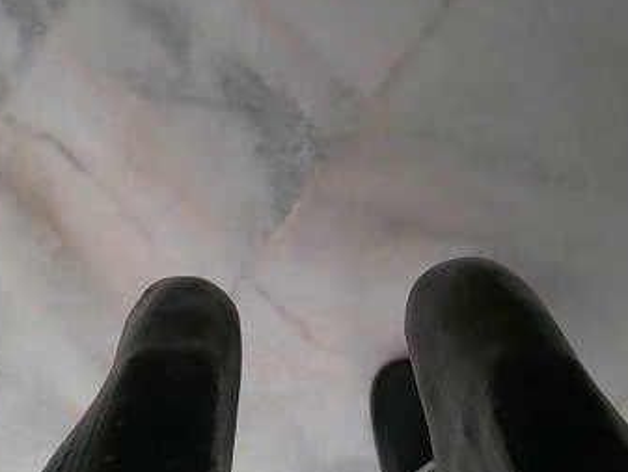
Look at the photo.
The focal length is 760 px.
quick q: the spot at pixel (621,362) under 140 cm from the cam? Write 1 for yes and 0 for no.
1
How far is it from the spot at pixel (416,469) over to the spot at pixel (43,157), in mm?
420 mm
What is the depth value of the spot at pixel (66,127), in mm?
689 mm
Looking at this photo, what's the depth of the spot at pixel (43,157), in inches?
27.1 in
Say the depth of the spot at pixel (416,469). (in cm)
58.5 cm
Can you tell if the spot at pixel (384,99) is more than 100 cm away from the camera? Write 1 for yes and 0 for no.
0
